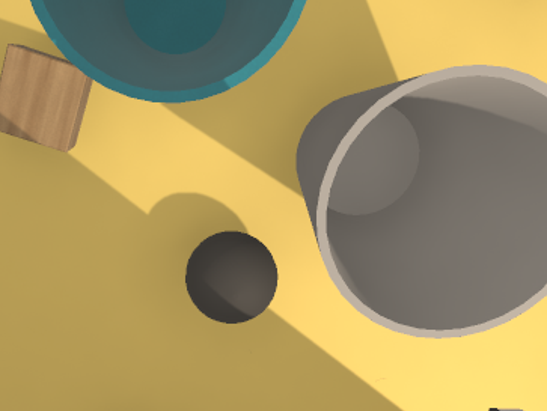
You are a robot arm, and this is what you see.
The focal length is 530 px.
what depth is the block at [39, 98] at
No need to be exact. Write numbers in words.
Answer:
twenty-one centimetres
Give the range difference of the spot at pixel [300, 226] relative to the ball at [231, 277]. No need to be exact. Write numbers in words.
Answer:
four centimetres
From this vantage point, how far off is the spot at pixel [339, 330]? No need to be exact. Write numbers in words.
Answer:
twenty-nine centimetres
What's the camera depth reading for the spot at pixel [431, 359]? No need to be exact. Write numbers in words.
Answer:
thirty centimetres
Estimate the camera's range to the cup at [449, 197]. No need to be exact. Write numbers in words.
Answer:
twenty-four centimetres
